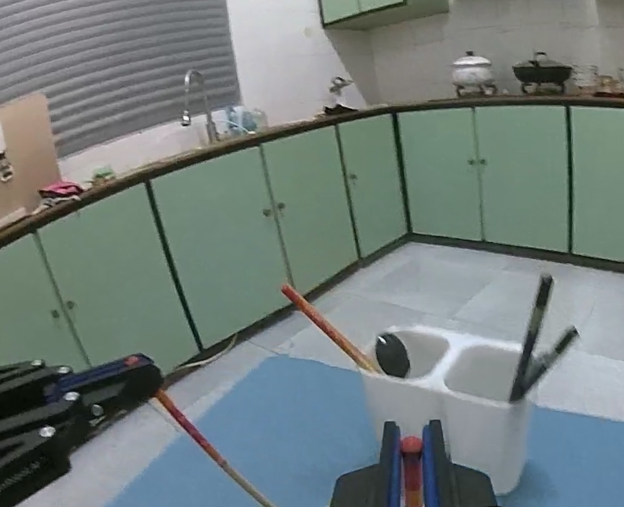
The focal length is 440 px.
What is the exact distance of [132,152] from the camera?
76.66 inches

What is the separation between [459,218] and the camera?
2236mm

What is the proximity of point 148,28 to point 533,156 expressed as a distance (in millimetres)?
1940

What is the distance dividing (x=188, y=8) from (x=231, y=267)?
4.584ft

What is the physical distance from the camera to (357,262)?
228.6cm

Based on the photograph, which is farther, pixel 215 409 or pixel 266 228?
pixel 266 228

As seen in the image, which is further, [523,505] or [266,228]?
[266,228]

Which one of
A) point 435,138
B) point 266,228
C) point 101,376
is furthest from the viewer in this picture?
point 435,138

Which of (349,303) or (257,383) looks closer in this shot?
(257,383)

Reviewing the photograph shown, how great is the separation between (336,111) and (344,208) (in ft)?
1.697

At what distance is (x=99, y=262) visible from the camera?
140.2 cm

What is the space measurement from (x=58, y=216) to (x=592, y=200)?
6.826ft

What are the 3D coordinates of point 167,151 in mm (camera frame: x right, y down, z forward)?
(-721, -509, 2063)

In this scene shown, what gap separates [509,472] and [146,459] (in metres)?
1.236

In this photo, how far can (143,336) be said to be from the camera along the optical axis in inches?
60.18

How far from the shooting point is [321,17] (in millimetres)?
2555

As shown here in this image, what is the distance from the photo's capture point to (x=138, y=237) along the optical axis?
1.491m

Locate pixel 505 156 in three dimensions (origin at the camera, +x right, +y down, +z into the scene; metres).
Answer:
(0.883, -0.480, 1.914)

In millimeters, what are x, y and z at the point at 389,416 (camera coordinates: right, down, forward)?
(66, 144, 369)

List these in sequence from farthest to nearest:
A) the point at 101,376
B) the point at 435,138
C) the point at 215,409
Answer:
the point at 435,138
the point at 215,409
the point at 101,376

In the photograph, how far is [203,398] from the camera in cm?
148.8

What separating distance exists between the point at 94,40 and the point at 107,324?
51.09 inches

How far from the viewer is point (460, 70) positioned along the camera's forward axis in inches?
83.24
